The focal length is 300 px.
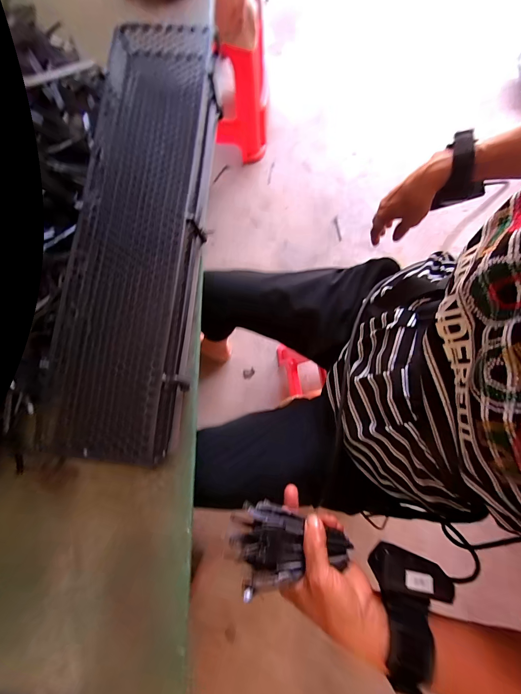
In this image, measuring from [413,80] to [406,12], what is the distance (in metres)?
0.363

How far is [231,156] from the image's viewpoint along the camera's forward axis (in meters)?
1.050

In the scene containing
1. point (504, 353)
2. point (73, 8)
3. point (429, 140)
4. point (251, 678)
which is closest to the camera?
point (504, 353)

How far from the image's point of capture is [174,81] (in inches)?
16.36

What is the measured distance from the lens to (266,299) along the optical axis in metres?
0.512

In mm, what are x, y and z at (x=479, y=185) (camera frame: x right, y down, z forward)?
(297, -219, 401)

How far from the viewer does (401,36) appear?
0.900 metres

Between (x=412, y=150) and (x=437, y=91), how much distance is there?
0.259m

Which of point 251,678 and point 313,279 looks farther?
point 251,678

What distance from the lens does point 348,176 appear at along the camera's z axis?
1080 mm

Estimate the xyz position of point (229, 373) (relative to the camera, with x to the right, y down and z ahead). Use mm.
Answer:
(-106, 91, 1002)

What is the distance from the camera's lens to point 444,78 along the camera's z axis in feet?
3.728

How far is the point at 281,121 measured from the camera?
1020mm

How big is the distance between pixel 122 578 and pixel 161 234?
458mm

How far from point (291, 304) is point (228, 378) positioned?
56.1cm

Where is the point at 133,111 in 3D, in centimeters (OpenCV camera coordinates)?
(-17.6, -32.7, 41.0)

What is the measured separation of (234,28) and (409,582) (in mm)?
1091

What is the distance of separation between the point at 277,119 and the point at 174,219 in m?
0.905

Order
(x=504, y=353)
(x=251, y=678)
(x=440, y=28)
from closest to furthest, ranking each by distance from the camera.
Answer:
(x=504, y=353), (x=251, y=678), (x=440, y=28)

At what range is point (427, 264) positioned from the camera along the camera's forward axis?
39.2 centimetres

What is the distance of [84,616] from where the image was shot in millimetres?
376

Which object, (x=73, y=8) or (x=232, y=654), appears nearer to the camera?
(x=73, y=8)
